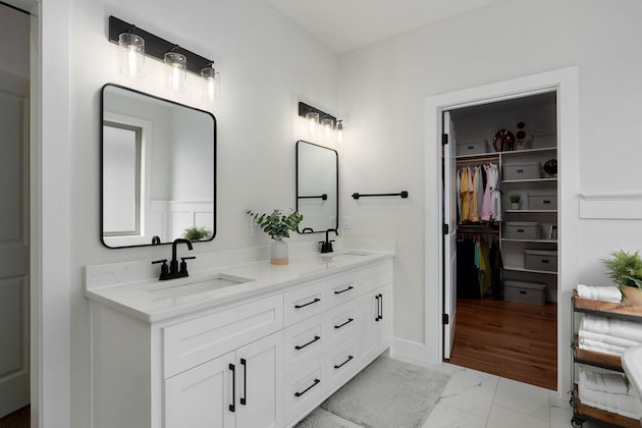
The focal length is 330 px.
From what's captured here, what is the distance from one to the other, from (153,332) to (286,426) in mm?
987

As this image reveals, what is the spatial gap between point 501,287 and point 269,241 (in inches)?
152

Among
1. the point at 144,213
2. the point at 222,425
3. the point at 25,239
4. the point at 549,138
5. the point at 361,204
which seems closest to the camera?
the point at 222,425

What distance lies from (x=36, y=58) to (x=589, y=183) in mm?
3031

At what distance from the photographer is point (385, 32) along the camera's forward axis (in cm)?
282

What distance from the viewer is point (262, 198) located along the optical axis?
2362 mm

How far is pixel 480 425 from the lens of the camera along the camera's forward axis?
75.3 inches

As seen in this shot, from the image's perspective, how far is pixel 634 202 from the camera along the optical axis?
195 cm

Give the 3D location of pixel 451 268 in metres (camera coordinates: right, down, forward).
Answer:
(1.16, 0.48, 2.91)

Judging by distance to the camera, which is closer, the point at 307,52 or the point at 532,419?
the point at 532,419

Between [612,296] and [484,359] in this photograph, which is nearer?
[612,296]

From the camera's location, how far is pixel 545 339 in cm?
318

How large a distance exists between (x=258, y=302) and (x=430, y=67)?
7.61ft

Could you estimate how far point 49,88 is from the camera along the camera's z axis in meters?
1.37

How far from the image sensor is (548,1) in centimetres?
222

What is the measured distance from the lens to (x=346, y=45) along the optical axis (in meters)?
3.04

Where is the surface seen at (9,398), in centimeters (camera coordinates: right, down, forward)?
(-187, 111, 197)

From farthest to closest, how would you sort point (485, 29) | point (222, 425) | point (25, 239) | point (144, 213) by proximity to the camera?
point (485, 29)
point (25, 239)
point (144, 213)
point (222, 425)

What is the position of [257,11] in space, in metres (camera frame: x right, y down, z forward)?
(-0.46, -1.45, 2.34)

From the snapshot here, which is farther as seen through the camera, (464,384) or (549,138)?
(549,138)

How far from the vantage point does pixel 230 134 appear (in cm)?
213

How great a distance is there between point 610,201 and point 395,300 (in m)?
1.64

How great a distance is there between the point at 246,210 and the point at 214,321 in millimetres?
982
